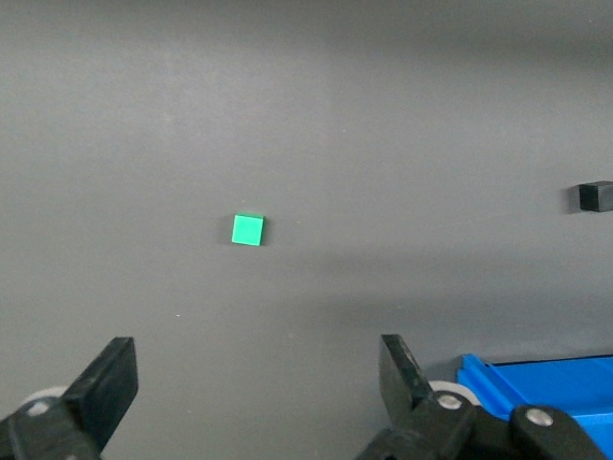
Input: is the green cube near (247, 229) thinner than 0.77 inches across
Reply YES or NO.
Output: NO
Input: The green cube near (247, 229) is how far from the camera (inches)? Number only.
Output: 21.7
